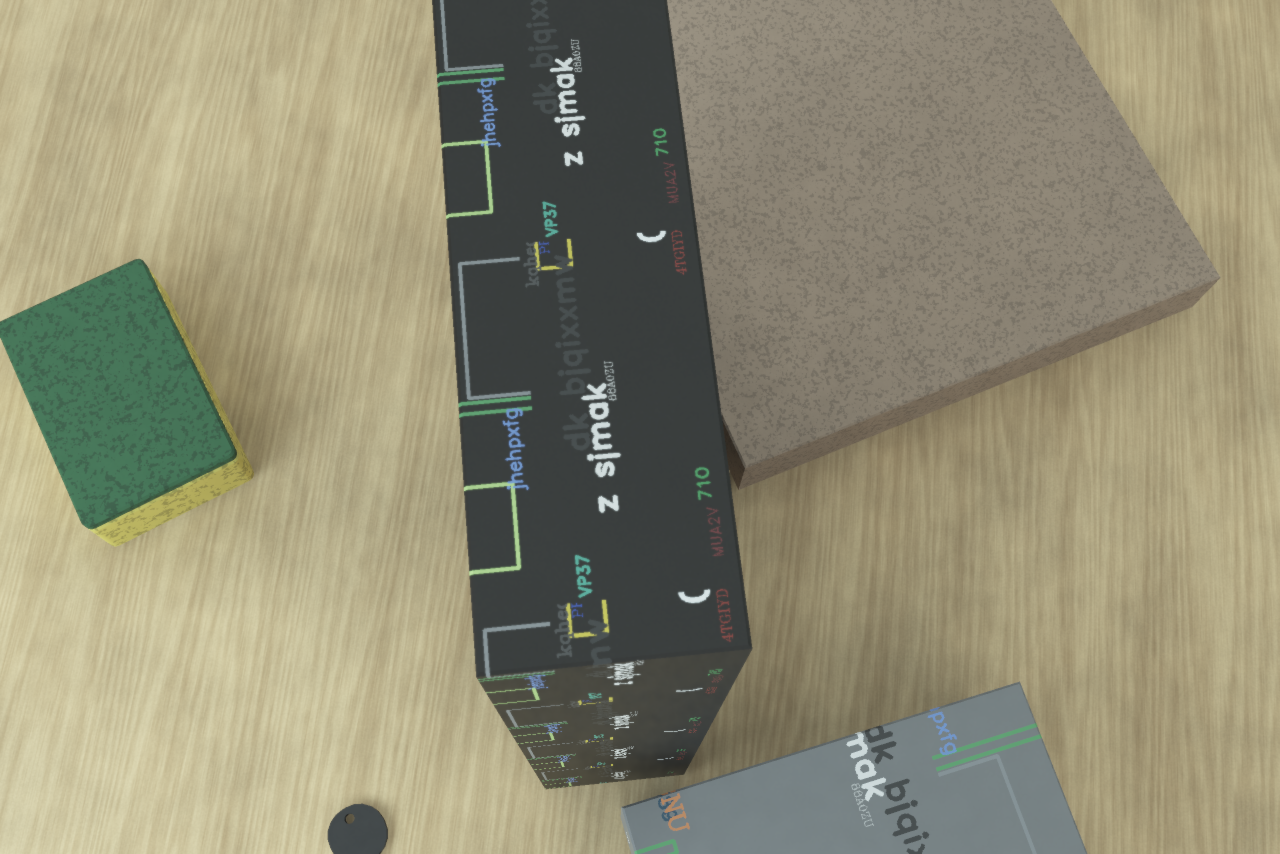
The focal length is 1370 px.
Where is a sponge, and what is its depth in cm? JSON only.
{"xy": [124, 403], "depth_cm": 56.6}
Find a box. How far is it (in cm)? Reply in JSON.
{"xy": [907, 211], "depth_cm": 60.4}
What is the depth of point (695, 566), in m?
0.283
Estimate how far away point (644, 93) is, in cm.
32.0
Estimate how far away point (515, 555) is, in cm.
28.3
